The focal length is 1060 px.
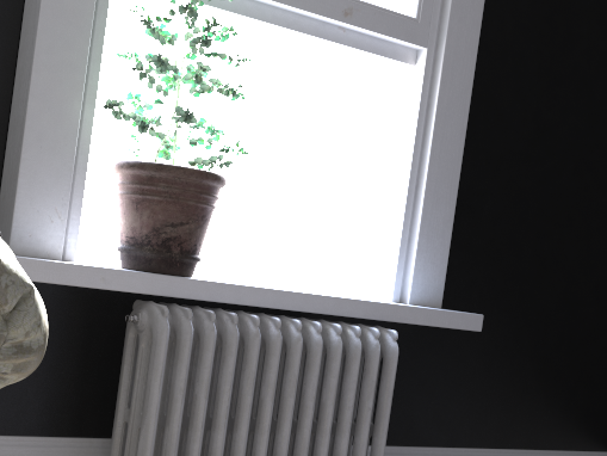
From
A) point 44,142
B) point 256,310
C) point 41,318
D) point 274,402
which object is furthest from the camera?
point 256,310

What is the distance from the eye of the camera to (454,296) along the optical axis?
4.51 meters

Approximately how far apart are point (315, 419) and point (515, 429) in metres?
1.43

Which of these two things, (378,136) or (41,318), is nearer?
(41,318)

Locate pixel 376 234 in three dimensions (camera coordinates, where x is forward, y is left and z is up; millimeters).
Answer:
(4408, -296, -29)

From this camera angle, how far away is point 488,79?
4.56m

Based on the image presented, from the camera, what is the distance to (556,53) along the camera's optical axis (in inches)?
189

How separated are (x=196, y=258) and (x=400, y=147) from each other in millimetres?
1183

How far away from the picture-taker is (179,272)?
336 centimetres

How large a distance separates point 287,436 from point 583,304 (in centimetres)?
204

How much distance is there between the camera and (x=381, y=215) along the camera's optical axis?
440cm

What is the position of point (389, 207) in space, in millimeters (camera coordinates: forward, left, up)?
(4236, -335, 80)

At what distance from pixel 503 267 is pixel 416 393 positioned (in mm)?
700

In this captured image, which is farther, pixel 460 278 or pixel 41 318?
pixel 460 278

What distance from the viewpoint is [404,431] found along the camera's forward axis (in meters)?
4.37

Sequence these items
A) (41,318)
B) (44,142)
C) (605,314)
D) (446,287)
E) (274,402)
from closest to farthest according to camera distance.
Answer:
(41,318) → (44,142) → (274,402) → (446,287) → (605,314)

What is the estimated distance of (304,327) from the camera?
3.63m

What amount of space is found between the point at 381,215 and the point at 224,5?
3.85 feet

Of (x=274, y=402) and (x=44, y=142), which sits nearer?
(x=44, y=142)

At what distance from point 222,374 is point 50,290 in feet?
2.05

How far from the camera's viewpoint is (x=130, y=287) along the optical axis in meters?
3.24

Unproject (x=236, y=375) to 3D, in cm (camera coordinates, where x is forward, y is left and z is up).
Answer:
(349, 22, -49)

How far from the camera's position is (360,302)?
380 centimetres
